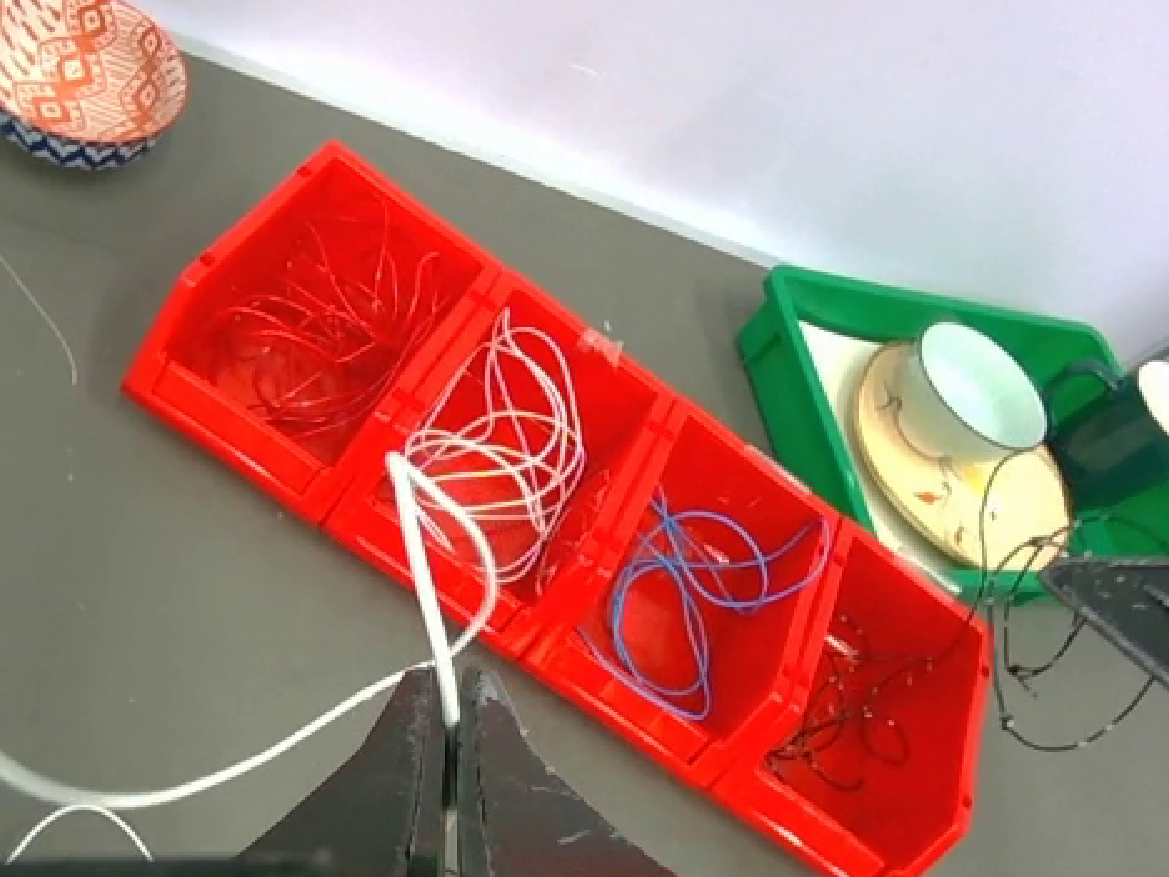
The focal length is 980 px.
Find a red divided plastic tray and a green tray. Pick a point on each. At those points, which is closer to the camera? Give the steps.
Red divided plastic tray: at (865, 798), depth ≈ 57.2 cm
Green tray: at (848, 306), depth ≈ 72.2 cm
Compare the depths: 57.2 < 72.2
Answer: red divided plastic tray
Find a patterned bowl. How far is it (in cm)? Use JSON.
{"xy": [76, 73], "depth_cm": 56.0}
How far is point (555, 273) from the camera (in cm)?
68.1
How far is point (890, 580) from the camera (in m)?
0.574
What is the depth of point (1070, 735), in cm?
68.4
